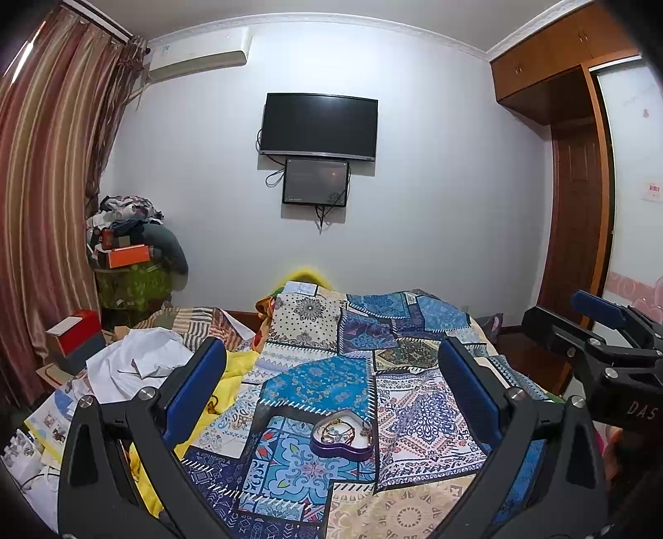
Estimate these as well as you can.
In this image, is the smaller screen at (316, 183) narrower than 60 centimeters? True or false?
true

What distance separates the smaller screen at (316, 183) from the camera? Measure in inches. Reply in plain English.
Measured from the camera, the smaller screen at (316, 183) is 60 inches away.

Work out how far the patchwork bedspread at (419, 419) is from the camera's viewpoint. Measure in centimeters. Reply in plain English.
In camera coordinates, the patchwork bedspread at (419, 419) has a depth of 36 centimeters.

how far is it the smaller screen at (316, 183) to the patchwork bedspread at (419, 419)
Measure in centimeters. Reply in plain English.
The Euclidean distance from the smaller screen at (316, 183) to the patchwork bedspread at (419, 419) measures 142 centimeters.

